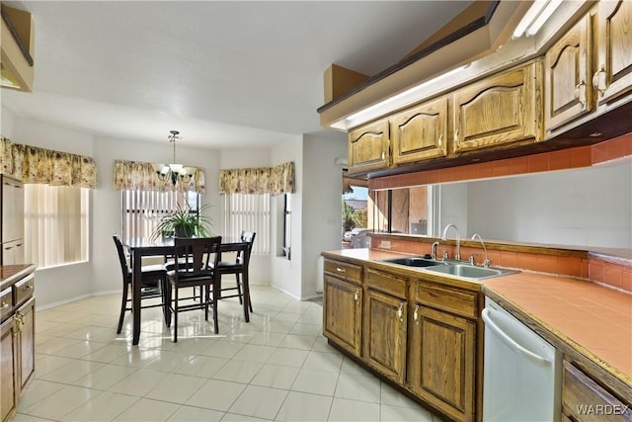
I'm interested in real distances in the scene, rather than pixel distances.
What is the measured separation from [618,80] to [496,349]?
116 centimetres

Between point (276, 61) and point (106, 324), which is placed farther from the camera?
point (106, 324)

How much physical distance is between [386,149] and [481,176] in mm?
749

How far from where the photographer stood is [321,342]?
292 cm

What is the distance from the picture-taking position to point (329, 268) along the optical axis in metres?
2.77

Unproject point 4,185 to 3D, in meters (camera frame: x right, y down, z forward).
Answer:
(-2.22, -0.18, 2.07)

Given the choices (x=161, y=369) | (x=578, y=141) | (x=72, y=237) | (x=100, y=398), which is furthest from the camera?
(x=72, y=237)

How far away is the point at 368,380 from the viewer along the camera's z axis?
2.24 m

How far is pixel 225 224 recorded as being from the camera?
5473mm

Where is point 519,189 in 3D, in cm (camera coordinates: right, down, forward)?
(206, -22, 293)

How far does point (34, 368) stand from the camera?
2.05 metres

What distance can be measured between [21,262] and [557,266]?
429cm

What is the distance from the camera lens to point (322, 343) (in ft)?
9.50

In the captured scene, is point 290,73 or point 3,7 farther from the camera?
point 290,73

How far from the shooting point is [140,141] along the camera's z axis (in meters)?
4.82

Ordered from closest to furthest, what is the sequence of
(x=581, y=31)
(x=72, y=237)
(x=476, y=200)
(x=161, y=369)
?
(x=581, y=31) → (x=161, y=369) → (x=476, y=200) → (x=72, y=237)

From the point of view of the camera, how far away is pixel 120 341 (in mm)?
2895

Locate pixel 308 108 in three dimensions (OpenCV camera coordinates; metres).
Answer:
(-0.08, -1.11, 3.15)

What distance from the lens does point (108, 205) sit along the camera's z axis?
4.59 m

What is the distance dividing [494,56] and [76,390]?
3.51 metres

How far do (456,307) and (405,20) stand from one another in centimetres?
171

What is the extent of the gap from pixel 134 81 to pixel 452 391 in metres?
3.24

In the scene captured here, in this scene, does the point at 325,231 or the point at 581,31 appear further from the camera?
the point at 325,231
